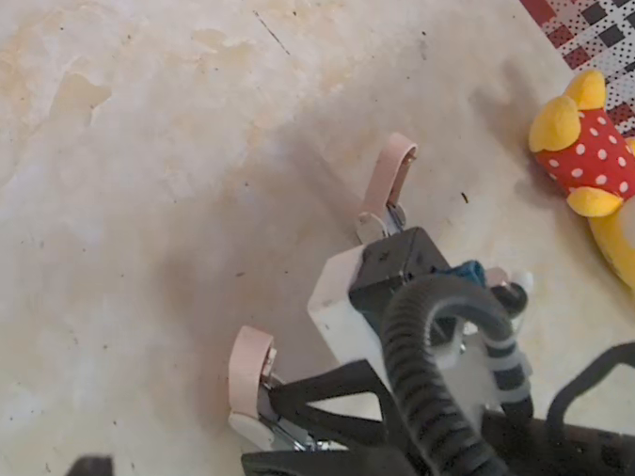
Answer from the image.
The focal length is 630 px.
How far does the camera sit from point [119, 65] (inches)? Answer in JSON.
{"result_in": 15.2}
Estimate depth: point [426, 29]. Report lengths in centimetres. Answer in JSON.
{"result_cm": 59.1}
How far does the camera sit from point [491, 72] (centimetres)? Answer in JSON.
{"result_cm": 62.8}
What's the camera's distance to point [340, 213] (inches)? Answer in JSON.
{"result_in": 18.0}
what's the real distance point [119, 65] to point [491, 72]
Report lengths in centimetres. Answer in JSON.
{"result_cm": 38.3}
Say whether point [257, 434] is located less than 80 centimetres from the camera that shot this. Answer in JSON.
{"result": true}
